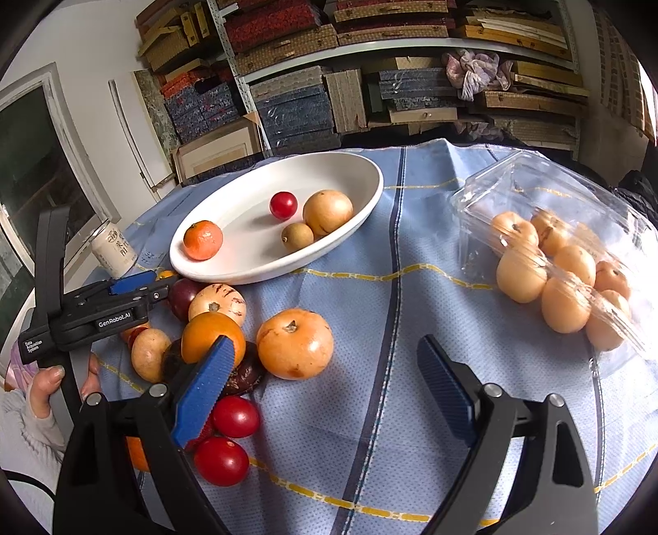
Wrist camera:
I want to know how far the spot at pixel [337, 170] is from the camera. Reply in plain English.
Roughly 0.322 m.
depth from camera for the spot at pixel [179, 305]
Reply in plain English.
0.191 m.
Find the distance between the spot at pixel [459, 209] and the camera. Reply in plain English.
0.139 m, roughly.
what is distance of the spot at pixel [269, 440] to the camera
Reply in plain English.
Roughly 0.122 m.
